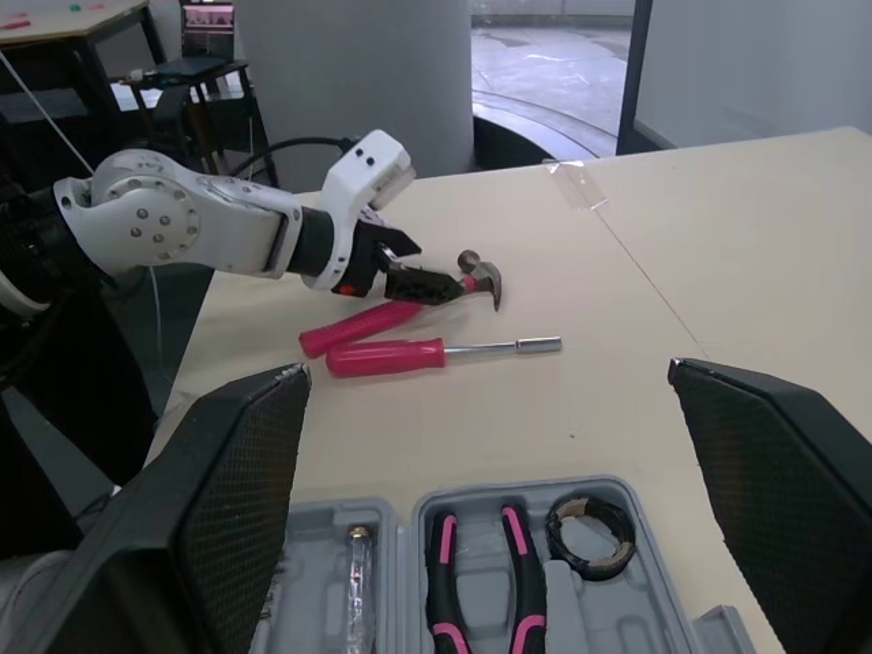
[request] To move the black tape roll toward the middle of the image, do I slide it left or right?
[reply] Left.
[request] If the tool case at 631,612 were dragged vertically to the bottom of the photo, would the bottom-right quarter contain it?
[reply] Yes.
[request] If the black tape roll were dragged vertically to the bottom of the photo, would the bottom-right quarter contain it?
[reply] Yes.
